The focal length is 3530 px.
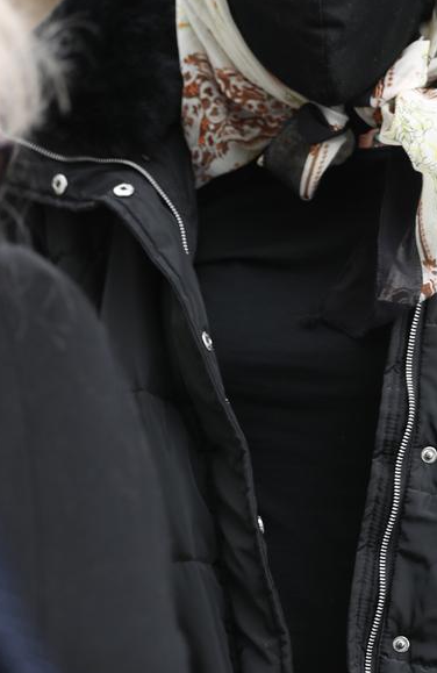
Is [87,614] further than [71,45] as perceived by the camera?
No

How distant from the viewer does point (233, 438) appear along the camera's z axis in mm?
4208

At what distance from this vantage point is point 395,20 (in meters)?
4.18

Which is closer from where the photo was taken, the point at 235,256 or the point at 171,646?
the point at 171,646

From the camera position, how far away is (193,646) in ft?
13.5

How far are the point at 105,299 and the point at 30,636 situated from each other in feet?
6.43

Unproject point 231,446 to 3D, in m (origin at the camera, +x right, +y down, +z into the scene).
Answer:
(0.02, 0.13, 4.22)

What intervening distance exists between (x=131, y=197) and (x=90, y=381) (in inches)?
57.7

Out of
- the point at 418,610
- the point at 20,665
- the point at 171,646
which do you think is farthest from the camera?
the point at 418,610

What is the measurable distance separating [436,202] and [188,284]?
36cm

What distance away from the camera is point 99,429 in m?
2.78

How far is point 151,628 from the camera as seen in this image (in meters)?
2.69

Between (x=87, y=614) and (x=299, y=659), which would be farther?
(x=299, y=659)

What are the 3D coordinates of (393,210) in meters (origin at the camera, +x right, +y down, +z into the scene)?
(0.21, -0.15, 4.25)

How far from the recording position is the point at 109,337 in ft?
13.9

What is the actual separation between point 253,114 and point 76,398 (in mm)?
1718

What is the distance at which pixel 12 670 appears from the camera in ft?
7.46

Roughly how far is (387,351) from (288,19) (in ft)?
1.36

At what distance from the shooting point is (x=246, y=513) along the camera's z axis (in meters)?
4.21

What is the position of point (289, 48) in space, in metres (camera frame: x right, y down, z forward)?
(0.09, -0.34, 4.21)

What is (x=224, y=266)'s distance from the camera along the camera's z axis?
449cm

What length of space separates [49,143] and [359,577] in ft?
2.39

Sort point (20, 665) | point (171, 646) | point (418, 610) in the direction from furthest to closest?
point (418, 610), point (171, 646), point (20, 665)
